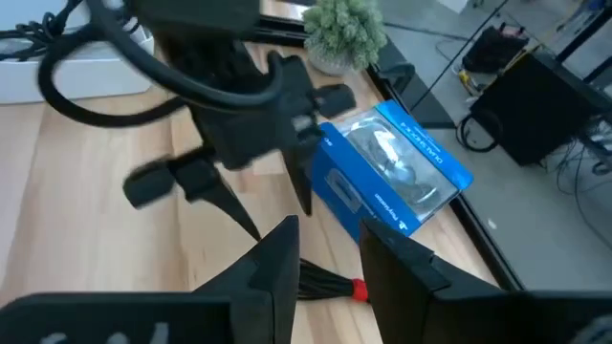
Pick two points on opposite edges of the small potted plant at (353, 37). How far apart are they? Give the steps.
Physical size ≈ 13.3 cm
Edge pixels: (308, 37), (385, 37)
Size in the image = 385 - 308 = 77 px
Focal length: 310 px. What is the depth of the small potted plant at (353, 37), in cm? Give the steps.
Distance from the camera = focal length * physical size / size in the image = 310 * 13.3 / 77 = 53.5 cm
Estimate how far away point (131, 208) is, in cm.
32.4
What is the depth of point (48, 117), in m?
0.358
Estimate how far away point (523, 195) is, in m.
2.021
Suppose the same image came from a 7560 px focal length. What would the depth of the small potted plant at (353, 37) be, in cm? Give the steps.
Distance from the camera = focal length * physical size / size in the image = 7560 * 13.3 / 77 = 1305.8 cm
